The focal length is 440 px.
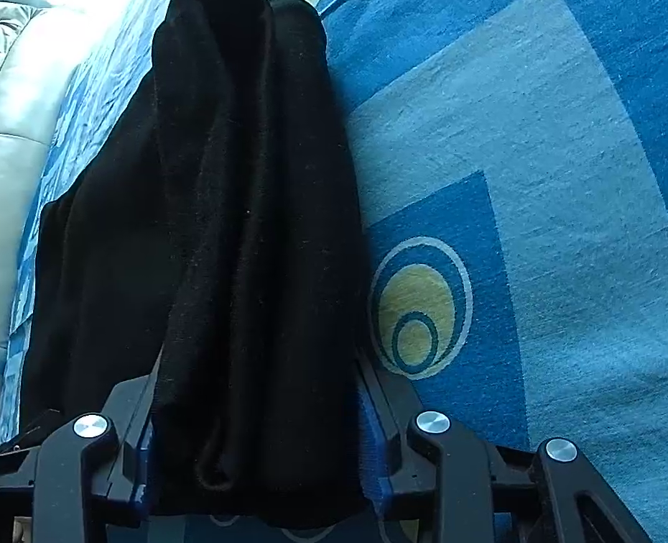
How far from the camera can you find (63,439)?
0.068 meters

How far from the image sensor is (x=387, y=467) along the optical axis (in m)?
0.076

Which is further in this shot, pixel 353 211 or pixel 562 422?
pixel 353 211

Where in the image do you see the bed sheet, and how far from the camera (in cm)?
(582,109), 8.5 cm

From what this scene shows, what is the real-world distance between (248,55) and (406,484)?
115 millimetres

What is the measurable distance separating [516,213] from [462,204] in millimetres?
15

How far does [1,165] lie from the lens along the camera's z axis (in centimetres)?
93.3

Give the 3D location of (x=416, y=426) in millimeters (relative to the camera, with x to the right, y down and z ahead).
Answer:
(16, 30, 80)

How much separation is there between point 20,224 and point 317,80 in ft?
3.804

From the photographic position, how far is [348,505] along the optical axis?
9.2 cm

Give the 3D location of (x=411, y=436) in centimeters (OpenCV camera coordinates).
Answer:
(1.5, 3.1, 7.9)

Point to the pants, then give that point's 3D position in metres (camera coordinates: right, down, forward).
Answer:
[215, 181], at (-0.027, -0.020, 0.096)

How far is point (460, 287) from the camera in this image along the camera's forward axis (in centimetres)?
10.3

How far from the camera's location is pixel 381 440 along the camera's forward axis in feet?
0.262

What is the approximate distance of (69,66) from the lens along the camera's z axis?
1141mm

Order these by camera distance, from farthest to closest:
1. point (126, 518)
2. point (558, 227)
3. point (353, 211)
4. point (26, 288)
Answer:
point (26, 288), point (353, 211), point (558, 227), point (126, 518)

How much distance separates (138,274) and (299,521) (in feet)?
0.320

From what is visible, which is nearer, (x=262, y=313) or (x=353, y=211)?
(x=262, y=313)

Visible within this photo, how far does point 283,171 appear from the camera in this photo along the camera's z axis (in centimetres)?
10.4
